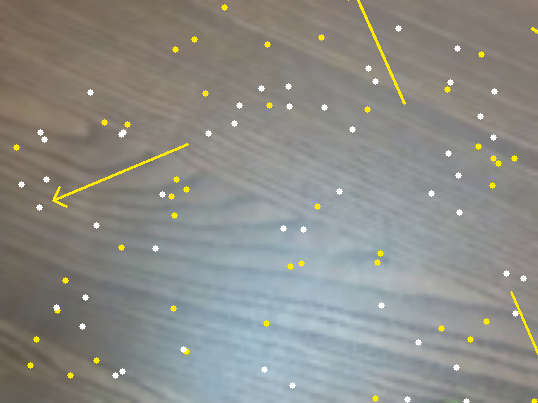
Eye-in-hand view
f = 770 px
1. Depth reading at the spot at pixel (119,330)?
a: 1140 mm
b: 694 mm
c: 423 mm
c
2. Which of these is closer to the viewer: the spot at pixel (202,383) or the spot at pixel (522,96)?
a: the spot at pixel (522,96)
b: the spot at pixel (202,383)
b
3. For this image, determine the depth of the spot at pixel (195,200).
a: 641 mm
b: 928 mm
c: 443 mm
c
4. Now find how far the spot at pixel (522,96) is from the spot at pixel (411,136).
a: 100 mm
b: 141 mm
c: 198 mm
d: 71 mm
d
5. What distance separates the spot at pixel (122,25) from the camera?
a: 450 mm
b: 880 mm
a
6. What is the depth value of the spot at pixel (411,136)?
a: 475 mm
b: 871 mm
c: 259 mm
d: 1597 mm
a
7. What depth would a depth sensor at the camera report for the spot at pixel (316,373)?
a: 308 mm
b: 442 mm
b
